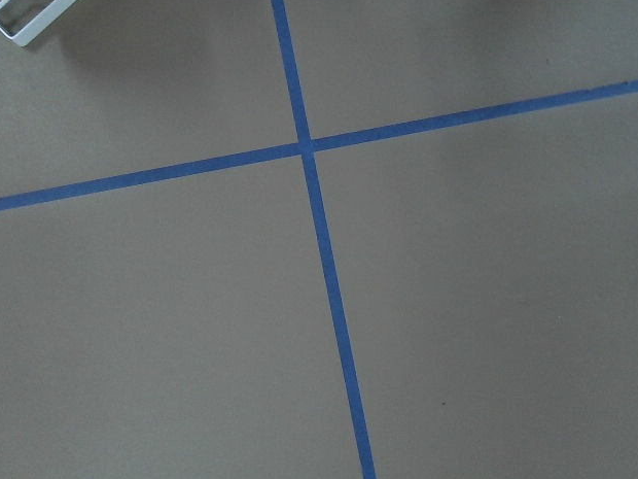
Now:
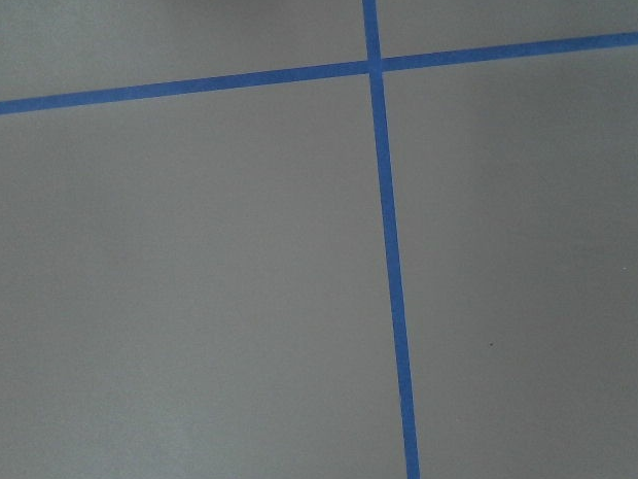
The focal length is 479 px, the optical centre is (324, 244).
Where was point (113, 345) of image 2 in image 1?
[69, 443]
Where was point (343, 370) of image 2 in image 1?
[302, 444]
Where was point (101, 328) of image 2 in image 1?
[55, 426]
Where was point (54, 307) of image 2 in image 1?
[5, 410]
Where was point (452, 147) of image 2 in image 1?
[386, 217]
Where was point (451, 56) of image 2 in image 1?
[376, 133]
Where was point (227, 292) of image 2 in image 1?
[181, 377]
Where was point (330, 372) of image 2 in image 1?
[290, 447]
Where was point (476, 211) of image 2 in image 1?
[415, 275]
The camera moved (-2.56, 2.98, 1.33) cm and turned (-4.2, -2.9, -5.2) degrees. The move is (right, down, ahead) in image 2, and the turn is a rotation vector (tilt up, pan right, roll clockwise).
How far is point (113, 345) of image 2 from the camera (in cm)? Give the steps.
Match in image 1: (69, 443)
Lens distortion: small
With the camera's turn undone = (69, 443) rotated by (4.2, 2.9, 5.2) degrees = (91, 377)
Disparity in y = 377 − 345 = 32 px
Pixels from centre = 377 − 244 = 133 px
Depth = (focal length × move down − pixels from centre × move ahead) / disparity = (479 × 2.98 − 133 × 1.33) / 32 = (1427.42 − 176.89) / 32 = 1250.53 / 32 = 39.1 cm
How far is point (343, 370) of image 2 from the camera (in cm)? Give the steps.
Match in image 1: (302, 444)
Lens distortion: small
With the camera's turn undone = (302, 444) rotated by (4.2, 2.9, 5.2) degrees = (311, 402)
Disparity in x = 311 − 343 = -32 px
Pixels from centre = 311 − 324 = -13 px
Depth = (focal length × move right − pixels from centre × move ahead) / disparity = (479 × (-2.56) − (-13) × 1.33) / (-32) = (-1226.24 − (-17.29)) / (-32) = -1208.95 / (-32) = 37.8 cm
